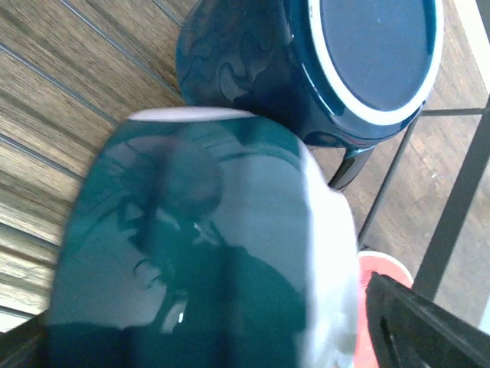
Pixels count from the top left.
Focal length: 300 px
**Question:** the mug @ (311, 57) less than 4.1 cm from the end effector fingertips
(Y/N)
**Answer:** N

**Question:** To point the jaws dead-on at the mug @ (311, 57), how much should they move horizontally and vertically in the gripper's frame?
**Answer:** right by 1.6 cm, then up by 6.9 cm

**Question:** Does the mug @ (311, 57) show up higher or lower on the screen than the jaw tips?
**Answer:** higher

